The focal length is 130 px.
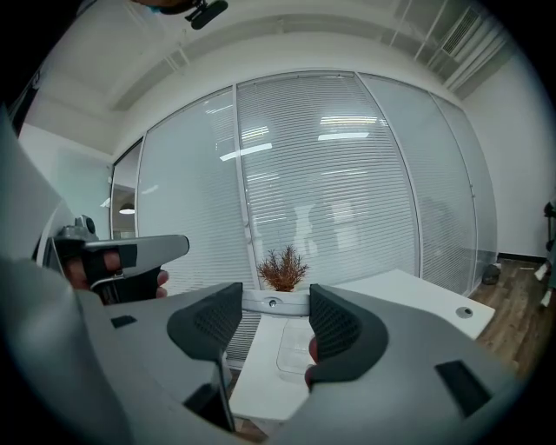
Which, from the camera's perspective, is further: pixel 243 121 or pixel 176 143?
pixel 176 143

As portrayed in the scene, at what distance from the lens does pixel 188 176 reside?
81.9 cm

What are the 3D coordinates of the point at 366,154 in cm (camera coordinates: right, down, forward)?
(54.5, -41.4, 66.8)

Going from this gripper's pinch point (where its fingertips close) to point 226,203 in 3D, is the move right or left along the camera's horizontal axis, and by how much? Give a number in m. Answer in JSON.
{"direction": "left", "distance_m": 0.309}

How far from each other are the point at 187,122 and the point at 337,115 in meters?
1.230

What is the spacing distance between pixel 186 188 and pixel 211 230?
0.384 meters

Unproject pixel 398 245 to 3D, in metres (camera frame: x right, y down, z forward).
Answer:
(0.735, 0.148, 0.627)

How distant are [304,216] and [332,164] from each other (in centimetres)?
35.1

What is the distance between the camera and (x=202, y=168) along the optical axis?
31.66 inches

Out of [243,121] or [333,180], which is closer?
[333,180]

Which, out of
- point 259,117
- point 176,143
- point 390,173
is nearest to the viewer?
point 390,173

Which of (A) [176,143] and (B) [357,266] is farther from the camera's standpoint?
(A) [176,143]

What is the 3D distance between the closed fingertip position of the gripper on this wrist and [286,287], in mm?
488

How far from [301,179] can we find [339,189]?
8.82 inches

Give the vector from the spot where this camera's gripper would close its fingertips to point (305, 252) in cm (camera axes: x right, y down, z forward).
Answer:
(15.9, 11.9, 59.7)

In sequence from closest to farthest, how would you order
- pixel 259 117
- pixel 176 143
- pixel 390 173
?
pixel 390 173 < pixel 259 117 < pixel 176 143

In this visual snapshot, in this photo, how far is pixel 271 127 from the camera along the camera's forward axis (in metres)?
0.758

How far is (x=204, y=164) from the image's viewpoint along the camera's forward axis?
804mm

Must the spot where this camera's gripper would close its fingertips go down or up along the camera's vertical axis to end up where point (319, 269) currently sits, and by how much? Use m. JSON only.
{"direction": "down", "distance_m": 0.219}

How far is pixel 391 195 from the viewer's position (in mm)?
640

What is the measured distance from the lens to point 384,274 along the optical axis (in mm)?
615

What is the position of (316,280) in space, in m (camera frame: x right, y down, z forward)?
(0.219, 0.334, 0.688)

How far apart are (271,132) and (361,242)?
87.4 cm

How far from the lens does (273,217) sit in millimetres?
734

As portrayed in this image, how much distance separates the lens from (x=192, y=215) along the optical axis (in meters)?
0.801

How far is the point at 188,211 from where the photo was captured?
806 millimetres

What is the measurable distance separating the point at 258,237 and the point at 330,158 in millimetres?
628
